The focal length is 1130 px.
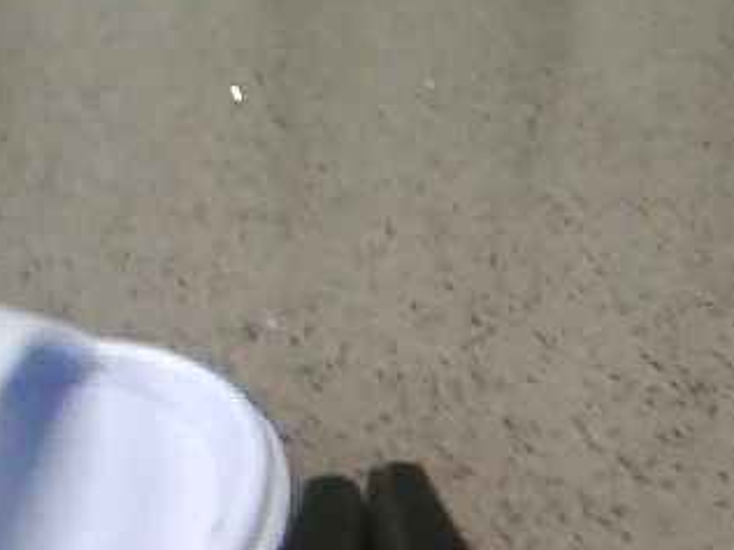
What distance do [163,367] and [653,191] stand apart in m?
0.183

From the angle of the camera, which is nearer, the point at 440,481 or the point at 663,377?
the point at 440,481

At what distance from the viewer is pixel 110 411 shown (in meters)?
0.224

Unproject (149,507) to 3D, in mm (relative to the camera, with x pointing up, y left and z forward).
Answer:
(-40, 38, 199)

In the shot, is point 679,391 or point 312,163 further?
point 312,163

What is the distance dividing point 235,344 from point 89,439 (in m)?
0.068

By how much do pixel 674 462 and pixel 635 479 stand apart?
0.034 ft

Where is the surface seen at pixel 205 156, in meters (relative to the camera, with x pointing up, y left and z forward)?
(0.040, 0.054, 0.378)

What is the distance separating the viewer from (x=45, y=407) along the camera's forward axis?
219 mm

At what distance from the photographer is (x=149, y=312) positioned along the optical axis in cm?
29.3

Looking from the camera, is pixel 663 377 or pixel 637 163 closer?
pixel 663 377

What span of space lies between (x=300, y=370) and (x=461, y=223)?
0.086m

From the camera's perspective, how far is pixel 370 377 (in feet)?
0.873

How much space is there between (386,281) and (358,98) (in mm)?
136

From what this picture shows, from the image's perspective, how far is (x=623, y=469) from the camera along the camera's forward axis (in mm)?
235

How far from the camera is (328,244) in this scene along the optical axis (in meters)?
0.323

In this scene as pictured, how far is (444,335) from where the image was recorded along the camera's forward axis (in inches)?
11.07

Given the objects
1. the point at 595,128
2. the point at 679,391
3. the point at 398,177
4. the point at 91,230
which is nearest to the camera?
the point at 679,391

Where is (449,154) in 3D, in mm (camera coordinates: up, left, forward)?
(40, -27, 376)

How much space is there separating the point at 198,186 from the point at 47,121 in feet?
0.271

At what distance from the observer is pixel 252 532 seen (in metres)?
0.183

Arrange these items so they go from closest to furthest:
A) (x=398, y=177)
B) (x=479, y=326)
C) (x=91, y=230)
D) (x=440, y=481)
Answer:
(x=440, y=481), (x=479, y=326), (x=91, y=230), (x=398, y=177)

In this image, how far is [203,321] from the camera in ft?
0.950
